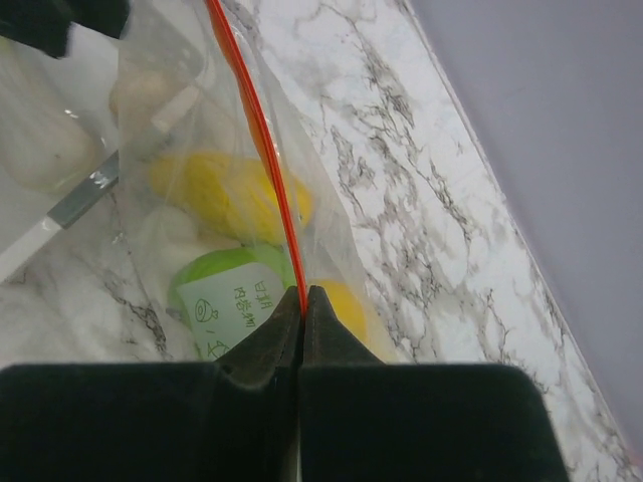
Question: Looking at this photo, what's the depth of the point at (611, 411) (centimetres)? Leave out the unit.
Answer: 51.8

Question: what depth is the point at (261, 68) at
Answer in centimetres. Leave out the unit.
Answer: 36.4

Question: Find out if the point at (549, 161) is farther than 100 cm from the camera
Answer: no

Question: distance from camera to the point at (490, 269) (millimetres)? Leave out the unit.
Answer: 458

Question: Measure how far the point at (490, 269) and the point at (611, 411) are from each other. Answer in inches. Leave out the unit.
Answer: 10.9

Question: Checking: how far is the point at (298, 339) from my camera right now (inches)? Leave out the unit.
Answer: 3.8

